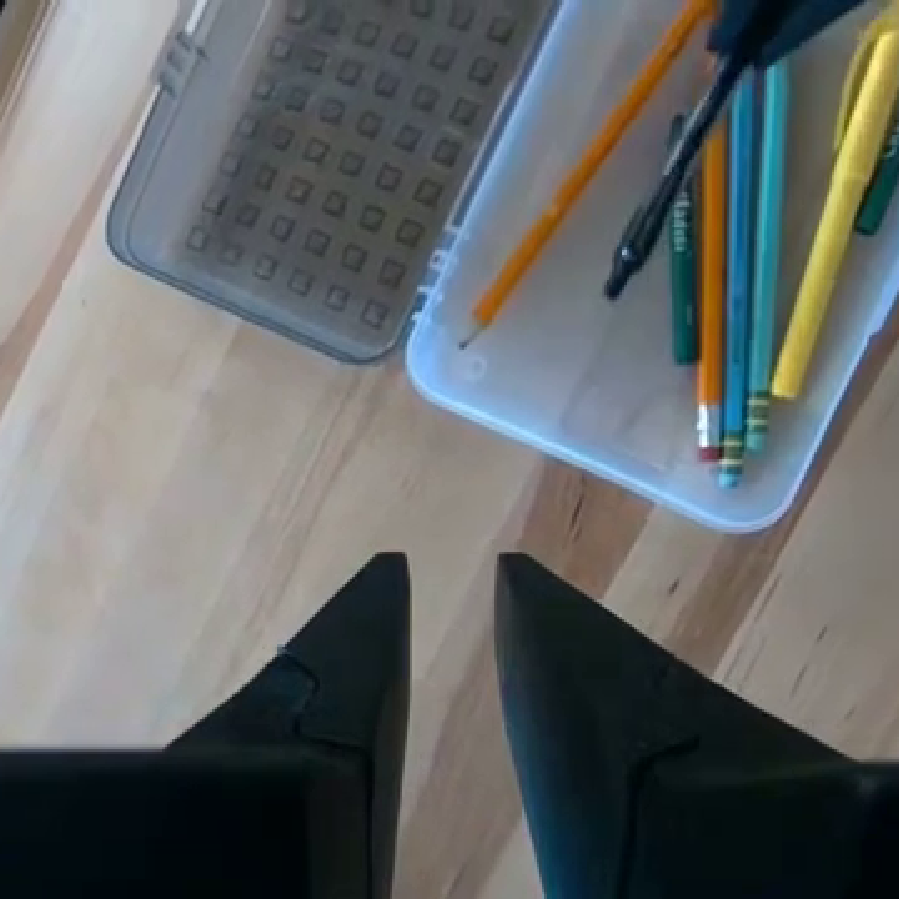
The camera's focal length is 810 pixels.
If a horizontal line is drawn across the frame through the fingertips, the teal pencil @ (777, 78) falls above it.
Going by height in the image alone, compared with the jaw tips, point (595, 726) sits lower.
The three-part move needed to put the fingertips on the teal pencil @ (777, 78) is 5 in right, 3 in up and 8 in forward.
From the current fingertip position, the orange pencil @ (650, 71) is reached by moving 3 in right, 3 in up and 9 in forward.
